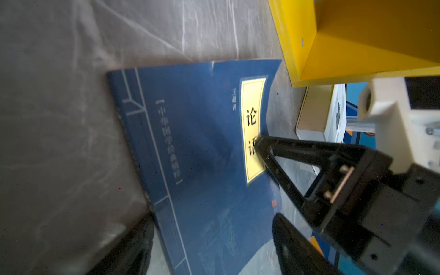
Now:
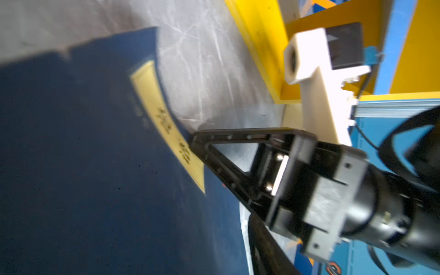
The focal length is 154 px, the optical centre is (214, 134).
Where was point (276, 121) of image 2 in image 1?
[292, 110]
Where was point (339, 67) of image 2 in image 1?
moved
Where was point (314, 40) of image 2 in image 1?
moved
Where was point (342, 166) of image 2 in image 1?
moved
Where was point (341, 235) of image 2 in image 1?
moved
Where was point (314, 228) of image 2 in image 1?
moved
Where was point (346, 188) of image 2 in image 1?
moved
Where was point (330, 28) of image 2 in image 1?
moved
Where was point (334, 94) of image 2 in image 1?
moved
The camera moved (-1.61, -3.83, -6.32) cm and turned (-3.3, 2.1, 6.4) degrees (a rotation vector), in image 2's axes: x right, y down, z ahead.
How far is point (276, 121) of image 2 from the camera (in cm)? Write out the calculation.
Same point in image 1: (292, 110)
Lens distortion: small
Corrected for the turn = (292, 110) rotated by (3.3, -2.1, -6.4) degrees = (282, 93)
Shift in y = 93 - 121 = -28 px
Pixels from centre = 93 - 134 = -41 px
Depth = (focal length * move down - pixels from centre * move ahead) / shift = (154 * (-3.83) - (-41) * (-6.32)) / (-28) = (-589.82 - 259.12) / (-28) = -848.94 / (-28) = 30.3 cm
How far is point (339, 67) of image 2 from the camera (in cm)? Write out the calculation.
Same point in image 1: it moved, so can't triangulate
Estimated depth: about 11.1 cm
